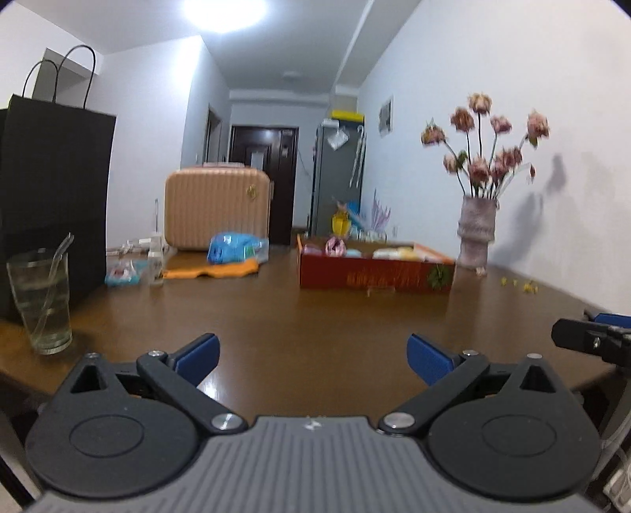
[INFO] measured depth of the orange cloth located at (213, 270): 61.6 cm.
[INFO] the surface at (343, 370) camera distance: 29.8 cm.
[INFO] point-to-point distance the orange cloth located at (213, 270)–the surface at (413, 262): 41.9 cm.
[INFO] more distant: the surface at (434, 403) or the surface at (334, 85): The surface at (334, 85).
[INFO] depth reading for the surface at (392, 145): 233.7 cm.
[INFO] farther from lens, the surface at (413, 262) or the surface at (235, 257): The surface at (235, 257).
